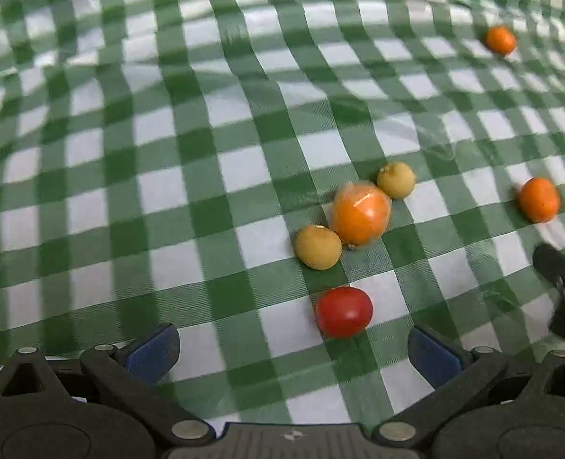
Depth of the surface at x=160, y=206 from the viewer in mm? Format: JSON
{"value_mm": 234}
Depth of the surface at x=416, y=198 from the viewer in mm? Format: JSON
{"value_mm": 243}
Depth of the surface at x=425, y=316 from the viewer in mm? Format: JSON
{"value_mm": 208}
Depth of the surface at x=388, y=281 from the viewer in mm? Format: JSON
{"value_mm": 218}
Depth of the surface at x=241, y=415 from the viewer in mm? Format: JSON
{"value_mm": 180}
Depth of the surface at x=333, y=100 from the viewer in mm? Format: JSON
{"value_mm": 265}
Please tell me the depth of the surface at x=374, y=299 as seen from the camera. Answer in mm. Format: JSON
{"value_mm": 213}
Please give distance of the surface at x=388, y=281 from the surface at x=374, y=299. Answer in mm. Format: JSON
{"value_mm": 16}
